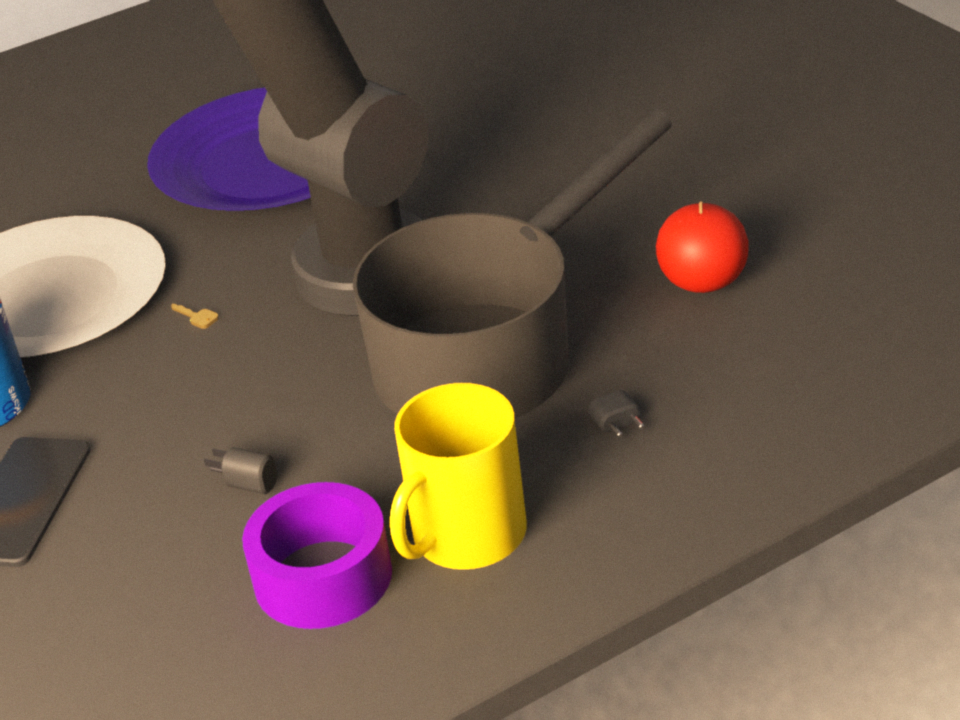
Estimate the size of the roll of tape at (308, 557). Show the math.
Physical size: about 9.8 cm
Opposite edges: (250, 572), (386, 538)
Size in pixels = sqrt((386 - 250)^2 + (572 - 538)^2) = 140 px
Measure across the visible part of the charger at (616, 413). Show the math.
Physical size: about 3.6 cm
Opposite edges: (596, 421), (638, 406)
Size in pixels = sqrt((638 - 596)^2 + (421 - 406)^2) = 45 px
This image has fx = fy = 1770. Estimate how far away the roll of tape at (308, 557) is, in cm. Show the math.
Depth = focal length * physical size / size in pixels = 1770 * 9.8 / 140 = 123.9 cm
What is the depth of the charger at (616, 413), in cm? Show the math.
Depth = focal length * physical size / size in pixels = 1770 * 3.6 / 45 = 141.6 cm
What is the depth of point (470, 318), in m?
1.521
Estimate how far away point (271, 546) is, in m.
1.293
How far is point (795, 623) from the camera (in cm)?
208.6
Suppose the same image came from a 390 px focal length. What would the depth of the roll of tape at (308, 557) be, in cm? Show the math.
Depth = focal length * physical size / size in pixels = 390 * 9.8 / 140 = 27.3 cm
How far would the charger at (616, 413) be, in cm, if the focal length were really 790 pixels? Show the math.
Depth = focal length * physical size / size in pixels = 790 * 3.6 / 45 = 63.2 cm
